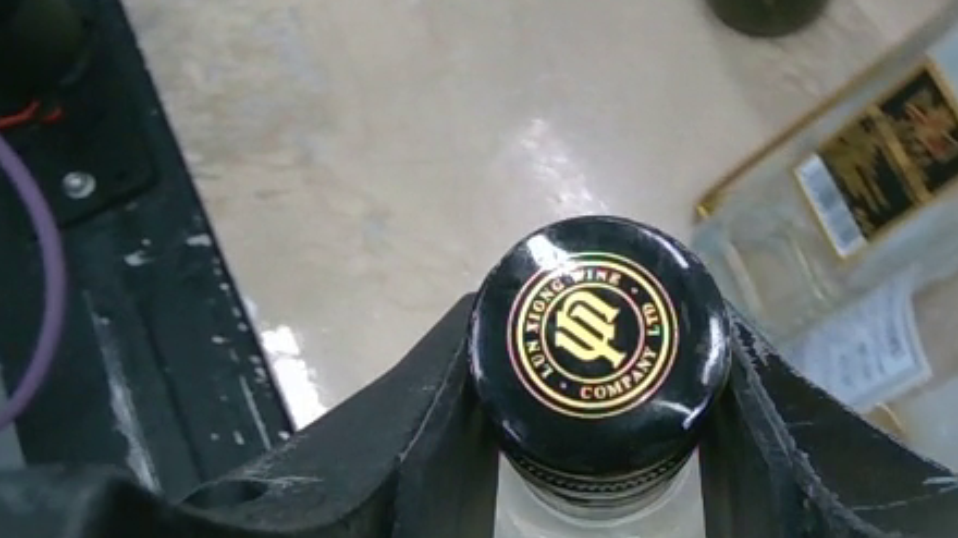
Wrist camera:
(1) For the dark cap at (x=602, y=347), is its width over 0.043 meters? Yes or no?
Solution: no
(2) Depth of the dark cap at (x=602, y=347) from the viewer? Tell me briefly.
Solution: Somewhere near 0.103 meters.
